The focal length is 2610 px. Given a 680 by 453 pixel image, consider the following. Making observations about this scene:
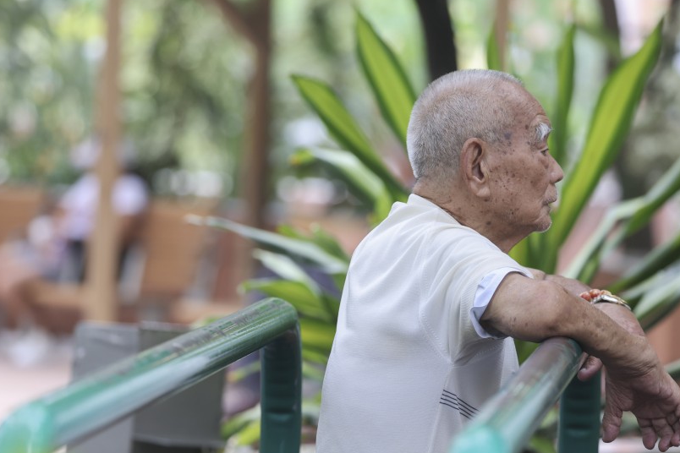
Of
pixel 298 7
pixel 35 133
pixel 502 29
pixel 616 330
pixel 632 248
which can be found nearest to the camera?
pixel 616 330

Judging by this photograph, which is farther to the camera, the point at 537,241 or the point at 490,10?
the point at 490,10

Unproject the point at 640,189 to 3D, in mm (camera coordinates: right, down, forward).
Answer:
(1892, -232, 16476)

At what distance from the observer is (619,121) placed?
6063 mm

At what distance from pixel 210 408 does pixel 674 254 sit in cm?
115

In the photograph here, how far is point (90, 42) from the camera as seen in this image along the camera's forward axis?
29.9m

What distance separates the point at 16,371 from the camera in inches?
611

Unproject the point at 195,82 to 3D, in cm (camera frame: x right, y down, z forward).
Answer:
(-147, -147, 2663)

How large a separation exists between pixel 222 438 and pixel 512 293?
334 cm

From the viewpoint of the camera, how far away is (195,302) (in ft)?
55.4

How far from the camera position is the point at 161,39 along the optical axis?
86.9 feet

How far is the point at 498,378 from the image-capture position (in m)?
3.10

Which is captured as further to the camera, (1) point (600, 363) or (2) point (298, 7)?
(2) point (298, 7)

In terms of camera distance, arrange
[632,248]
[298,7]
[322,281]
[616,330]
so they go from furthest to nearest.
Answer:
1. [298,7]
2. [632,248]
3. [322,281]
4. [616,330]

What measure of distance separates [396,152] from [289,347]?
20.9 feet

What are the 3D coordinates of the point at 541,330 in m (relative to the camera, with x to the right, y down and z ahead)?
(0.21, 0.11, 2.73)

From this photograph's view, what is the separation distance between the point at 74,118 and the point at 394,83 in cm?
2124

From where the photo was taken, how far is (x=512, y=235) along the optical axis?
3248 mm

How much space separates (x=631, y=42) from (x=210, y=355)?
85.3 ft

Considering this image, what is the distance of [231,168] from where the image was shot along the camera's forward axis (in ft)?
90.6

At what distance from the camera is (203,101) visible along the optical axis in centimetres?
2674

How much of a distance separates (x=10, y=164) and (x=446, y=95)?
23.0 metres

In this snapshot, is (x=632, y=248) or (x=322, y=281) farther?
(x=632, y=248)
